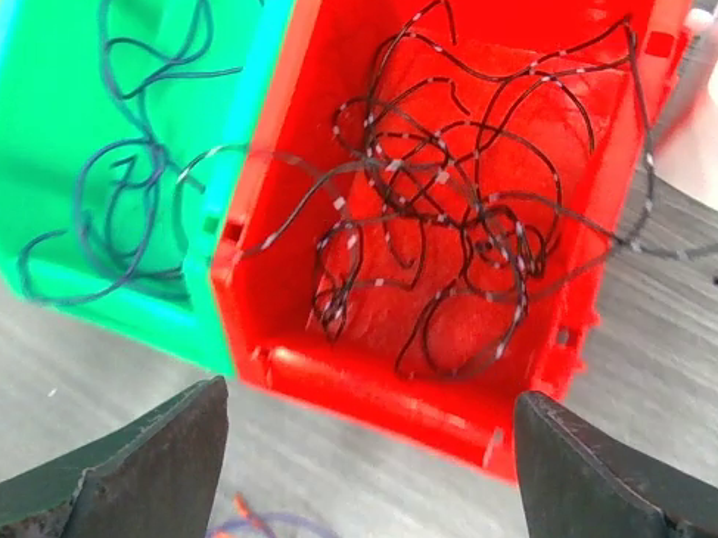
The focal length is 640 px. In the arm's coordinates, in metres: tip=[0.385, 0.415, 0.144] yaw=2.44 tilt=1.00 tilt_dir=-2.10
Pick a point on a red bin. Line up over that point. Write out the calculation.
Red bin: at (385, 385)
Where the gripper would land: (431, 396)
Offset right in the image ≈ -0.017 m
Offset up in the image ≈ 0.004 m
Image right, in the arm's axes = (cos(yaw), sin(yaw)) = (cos(2.44), sin(2.44)) = (-0.764, 0.645)
Image up, in the arm's axes = (-sin(yaw), cos(yaw)) = (-0.645, -0.764)
Move = offset right × image right + offset up × image up = -0.017 × (-0.764, 0.645) + 0.004 × (-0.645, -0.764) = (0.010, -0.014) m
Goal = tip + move = (0.385, 0.415) + (0.010, -0.014) = (0.395, 0.401) m
Length of the move = √(0.010² + (-0.014)²) = 0.017 m
Already lined up (within 0.02 m)? 0.017 < 0.02, so yes
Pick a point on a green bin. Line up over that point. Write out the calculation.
Green bin: at (39, 120)
Where the gripper would land: (431, 396)
Offset right in the image ≈ -0.163 m
Offset up in the image ≈ 0.114 m
Image right, in the arm's axes = (cos(yaw), sin(yaw)) = (cos(2.44), sin(2.44)) = (-0.764, 0.645)
Image up, in the arm's axes = (-sin(yaw), cos(yaw)) = (-0.645, -0.764)
Move = offset right × image right + offset up × image up = -0.163 × (-0.764, 0.645) + 0.114 × (-0.645, -0.764) = (0.051, -0.192) m
Goal = tip + move = (0.385, 0.415) + (0.051, -0.192) = (0.436, 0.223) m
Length of the move = √(0.051² + (-0.192)²) = 0.199 m
Already lined up (within 0.02 m)? 0.199 ≥ 0.02, so no
